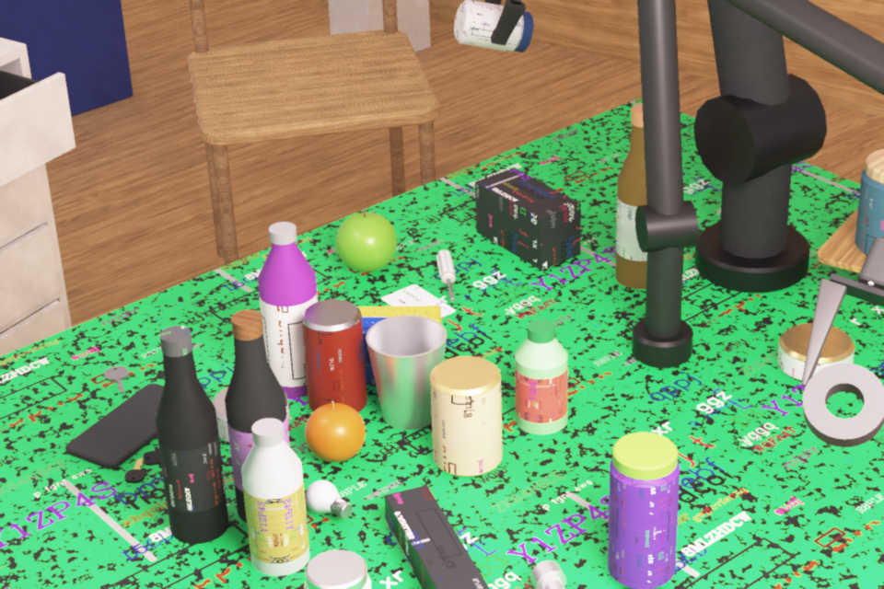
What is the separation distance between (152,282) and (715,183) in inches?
60.53

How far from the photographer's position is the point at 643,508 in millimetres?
1631

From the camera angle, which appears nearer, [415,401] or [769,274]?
[415,401]

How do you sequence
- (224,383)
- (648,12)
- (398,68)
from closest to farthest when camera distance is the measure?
(648,12), (224,383), (398,68)

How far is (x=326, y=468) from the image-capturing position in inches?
73.90

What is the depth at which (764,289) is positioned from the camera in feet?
7.09

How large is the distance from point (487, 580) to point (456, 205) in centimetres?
79.9

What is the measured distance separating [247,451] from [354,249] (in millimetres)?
511

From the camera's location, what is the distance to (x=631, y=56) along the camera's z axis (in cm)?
452.4

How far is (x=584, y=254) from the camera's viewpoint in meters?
2.27

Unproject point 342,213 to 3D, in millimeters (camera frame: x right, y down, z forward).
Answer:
(-219, -177, 3847)

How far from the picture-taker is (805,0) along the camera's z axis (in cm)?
171.0

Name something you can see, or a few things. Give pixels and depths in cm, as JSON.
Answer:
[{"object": "jar", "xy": [483, 24], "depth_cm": 250.6}]

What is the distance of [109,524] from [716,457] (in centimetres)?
64.2

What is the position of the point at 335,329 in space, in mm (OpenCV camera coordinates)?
(-115, 38, 1896)

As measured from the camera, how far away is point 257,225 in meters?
3.81

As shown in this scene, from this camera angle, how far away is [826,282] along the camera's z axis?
151.4 cm

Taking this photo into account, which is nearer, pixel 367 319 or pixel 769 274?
pixel 367 319
